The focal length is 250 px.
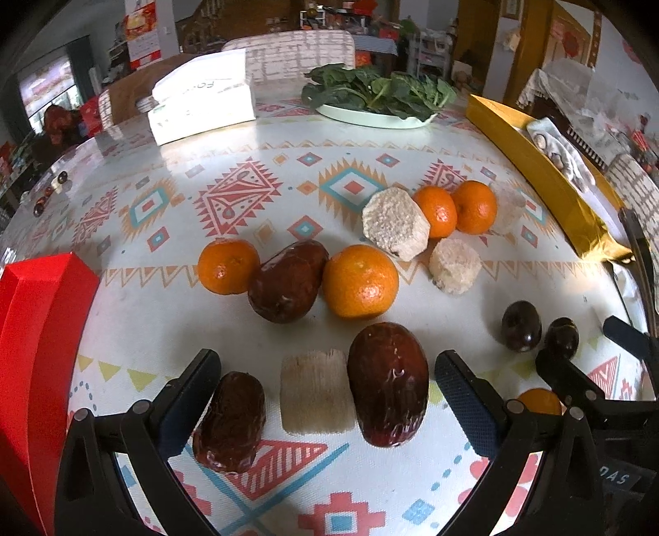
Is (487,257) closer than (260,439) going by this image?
No

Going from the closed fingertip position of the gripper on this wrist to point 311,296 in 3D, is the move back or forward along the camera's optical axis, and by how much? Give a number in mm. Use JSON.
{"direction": "back", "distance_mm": 20}

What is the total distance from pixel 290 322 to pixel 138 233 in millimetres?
157

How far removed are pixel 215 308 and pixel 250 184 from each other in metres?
0.109

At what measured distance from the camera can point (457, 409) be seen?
0.263ft

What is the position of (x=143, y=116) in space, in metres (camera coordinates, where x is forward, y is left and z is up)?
(0.386, 0.441, 0.384)

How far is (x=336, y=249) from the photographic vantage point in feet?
0.489

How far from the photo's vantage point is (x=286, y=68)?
556mm

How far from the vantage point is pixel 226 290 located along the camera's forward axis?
0.368ft

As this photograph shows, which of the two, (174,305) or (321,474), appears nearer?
(321,474)

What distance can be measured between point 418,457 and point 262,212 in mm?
172

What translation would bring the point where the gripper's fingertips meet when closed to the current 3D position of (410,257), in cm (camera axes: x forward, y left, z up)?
(0.0, -4.4, 4.6)

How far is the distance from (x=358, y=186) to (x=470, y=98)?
0.307 metres

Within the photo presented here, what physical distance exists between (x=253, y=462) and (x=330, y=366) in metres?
0.054

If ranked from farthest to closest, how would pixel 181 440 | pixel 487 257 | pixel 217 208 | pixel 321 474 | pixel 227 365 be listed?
pixel 217 208, pixel 487 257, pixel 227 365, pixel 321 474, pixel 181 440

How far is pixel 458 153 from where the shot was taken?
0.745 feet

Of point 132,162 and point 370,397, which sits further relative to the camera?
point 132,162

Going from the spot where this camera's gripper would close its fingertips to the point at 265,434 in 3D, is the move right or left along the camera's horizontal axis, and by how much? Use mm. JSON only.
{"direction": "left", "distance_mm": 28}

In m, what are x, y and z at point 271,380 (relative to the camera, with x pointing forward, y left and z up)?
(0.108, 0.026, -0.047)

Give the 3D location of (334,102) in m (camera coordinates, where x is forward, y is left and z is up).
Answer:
(0.239, -0.006, 0.200)

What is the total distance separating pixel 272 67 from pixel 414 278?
0.775m

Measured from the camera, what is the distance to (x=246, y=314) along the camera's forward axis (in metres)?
0.126

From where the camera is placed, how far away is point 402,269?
14.2 centimetres

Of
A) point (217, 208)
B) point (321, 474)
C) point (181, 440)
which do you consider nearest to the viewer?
point (181, 440)

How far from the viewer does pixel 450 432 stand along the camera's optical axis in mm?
92

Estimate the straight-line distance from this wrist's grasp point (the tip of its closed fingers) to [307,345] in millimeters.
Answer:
17

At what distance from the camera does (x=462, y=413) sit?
0.247ft
